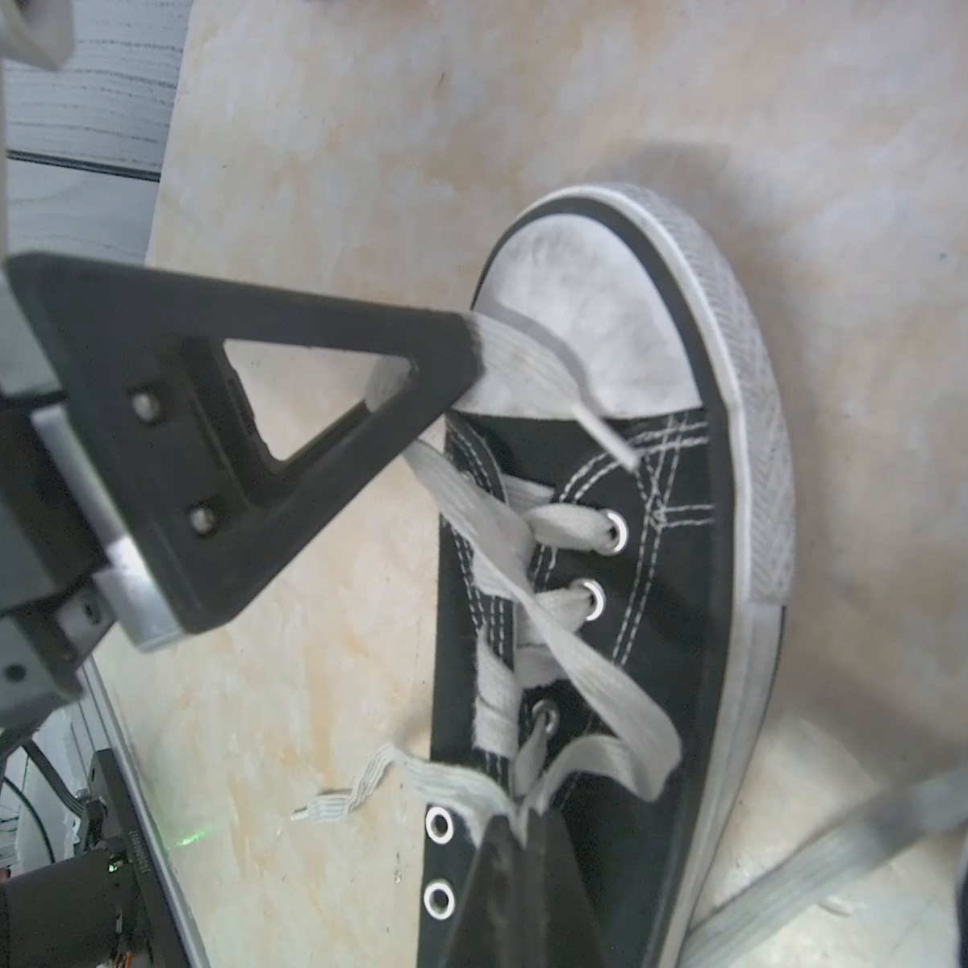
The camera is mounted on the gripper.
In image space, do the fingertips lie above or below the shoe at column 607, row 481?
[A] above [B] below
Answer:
B
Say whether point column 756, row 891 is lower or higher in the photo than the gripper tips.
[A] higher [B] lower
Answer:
B
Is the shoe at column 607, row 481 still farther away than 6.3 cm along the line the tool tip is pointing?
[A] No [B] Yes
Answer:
A
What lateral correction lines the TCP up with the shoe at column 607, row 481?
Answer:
Right 1.6 cm.
